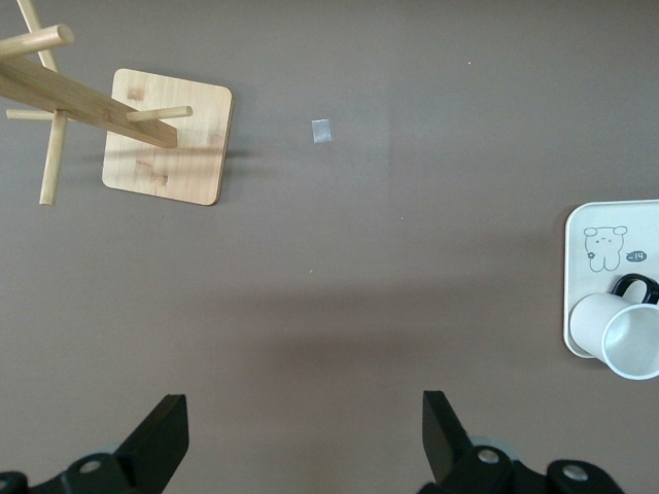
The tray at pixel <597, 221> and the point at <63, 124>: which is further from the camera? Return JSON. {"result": "tray at pixel <597, 221>"}
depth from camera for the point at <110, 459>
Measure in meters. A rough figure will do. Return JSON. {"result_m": 0.11}
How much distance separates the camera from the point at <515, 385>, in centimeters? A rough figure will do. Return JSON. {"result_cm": 57}
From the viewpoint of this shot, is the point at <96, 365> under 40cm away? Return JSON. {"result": false}
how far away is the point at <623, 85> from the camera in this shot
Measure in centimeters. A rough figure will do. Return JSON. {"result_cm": 53}
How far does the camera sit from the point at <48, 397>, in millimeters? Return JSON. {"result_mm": 588}
